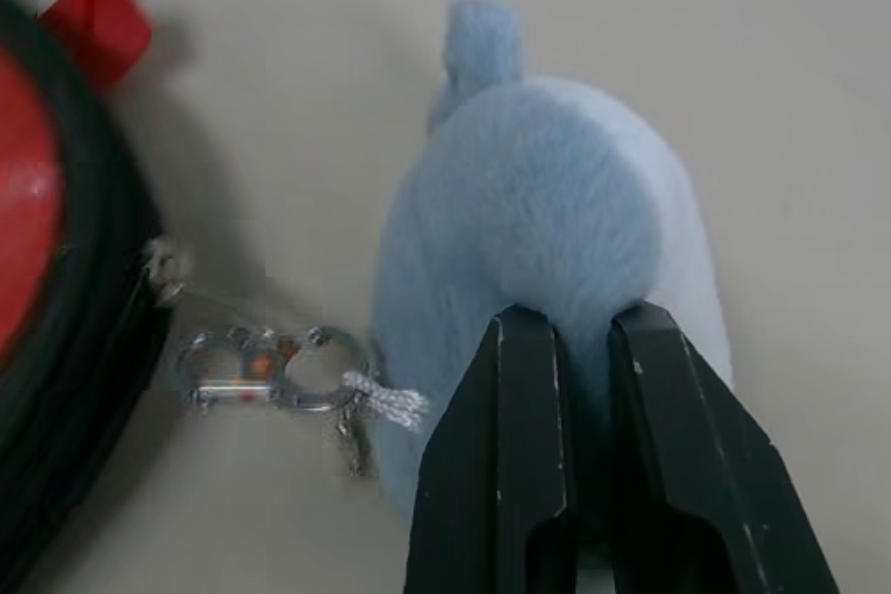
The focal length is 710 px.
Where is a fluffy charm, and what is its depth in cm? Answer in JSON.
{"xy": [542, 202], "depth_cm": 8.8}
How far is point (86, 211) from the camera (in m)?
0.132
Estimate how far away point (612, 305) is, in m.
0.082
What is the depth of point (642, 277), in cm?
8.4
